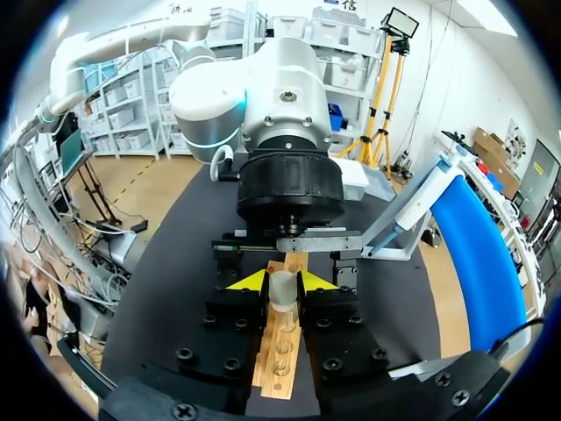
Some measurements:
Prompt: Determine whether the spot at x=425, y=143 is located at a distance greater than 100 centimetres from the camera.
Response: Yes.

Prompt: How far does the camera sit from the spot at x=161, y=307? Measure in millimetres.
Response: It's 257 millimetres away.

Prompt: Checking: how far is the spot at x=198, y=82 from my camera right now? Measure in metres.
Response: Depth: 0.164 metres.

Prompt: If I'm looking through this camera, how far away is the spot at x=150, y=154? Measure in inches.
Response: That's 82.0 inches.

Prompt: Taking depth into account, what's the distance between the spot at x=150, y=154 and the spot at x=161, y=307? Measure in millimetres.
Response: About 2655 millimetres, straight-line.

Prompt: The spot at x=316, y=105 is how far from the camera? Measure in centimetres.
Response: 15.9 centimetres from the camera.

